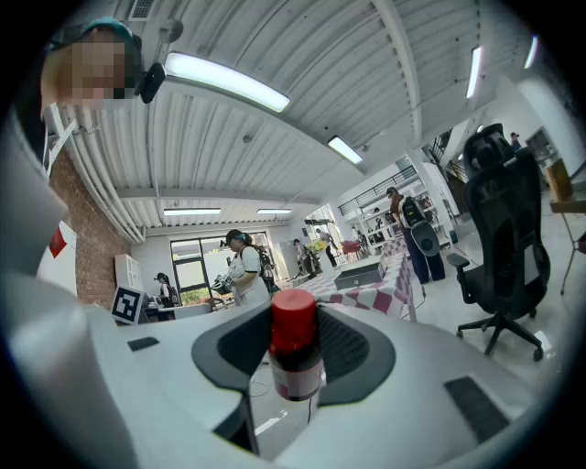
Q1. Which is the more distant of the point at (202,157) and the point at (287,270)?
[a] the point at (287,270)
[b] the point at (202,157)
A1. a

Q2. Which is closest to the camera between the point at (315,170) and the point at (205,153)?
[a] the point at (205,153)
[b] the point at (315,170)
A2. a

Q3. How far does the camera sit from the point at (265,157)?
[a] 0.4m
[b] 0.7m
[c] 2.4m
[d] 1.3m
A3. c

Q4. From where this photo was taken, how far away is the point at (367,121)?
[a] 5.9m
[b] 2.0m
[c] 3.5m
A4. b

